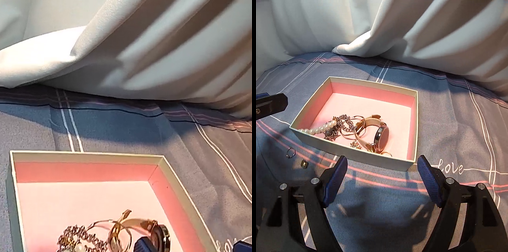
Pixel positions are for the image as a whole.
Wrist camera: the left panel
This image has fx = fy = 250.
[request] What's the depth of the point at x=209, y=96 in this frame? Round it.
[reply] Approx. 0.57m.
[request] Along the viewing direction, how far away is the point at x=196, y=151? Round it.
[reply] Approx. 0.46m.
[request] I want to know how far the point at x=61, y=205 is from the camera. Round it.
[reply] Approx. 0.25m.
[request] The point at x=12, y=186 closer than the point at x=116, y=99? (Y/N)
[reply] Y.
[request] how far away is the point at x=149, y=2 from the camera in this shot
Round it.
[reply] Approx. 0.29m.
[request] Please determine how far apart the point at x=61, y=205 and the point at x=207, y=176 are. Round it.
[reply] Approx. 0.26m.
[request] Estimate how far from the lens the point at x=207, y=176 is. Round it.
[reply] Approx. 0.40m.
